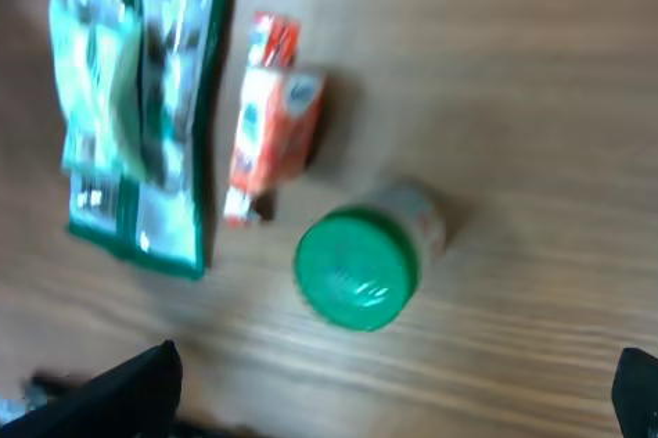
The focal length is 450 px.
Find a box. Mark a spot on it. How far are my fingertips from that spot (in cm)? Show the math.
Where the fingertips would meet: pixel (396, 369), depth: about 9.5 cm
Box: pixel (272, 119), depth: about 25.6 cm
Ahead = object depth - fingertip depth = 25.6 - 9.5 = 16.1 cm
Right of the fingertips: about -7.1 cm
Down from the fingertips: about -8.3 cm
Straight-line distance = sqrt(ahead^2 + right^2 + down^2) = sqrt(16.1^2 + (-7.1)^2 + (-8.3)^2) = 19.5 cm
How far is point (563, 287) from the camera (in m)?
0.284
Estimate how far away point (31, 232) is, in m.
0.448
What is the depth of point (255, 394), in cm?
40.8
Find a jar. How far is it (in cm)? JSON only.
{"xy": [356, 269], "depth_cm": 22.9}
